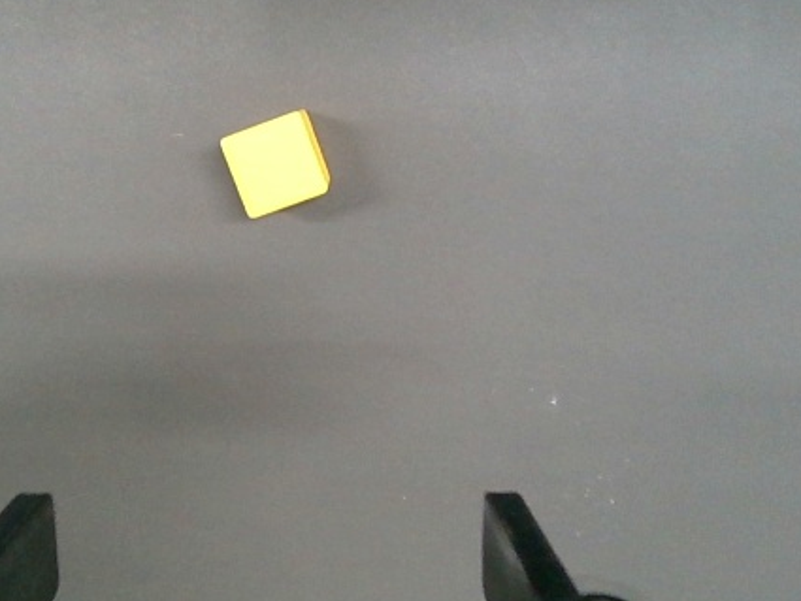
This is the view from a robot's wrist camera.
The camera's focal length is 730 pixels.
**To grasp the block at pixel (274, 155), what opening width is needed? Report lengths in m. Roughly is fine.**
approx. 0.05 m

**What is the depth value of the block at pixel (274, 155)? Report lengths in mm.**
approx. 423 mm

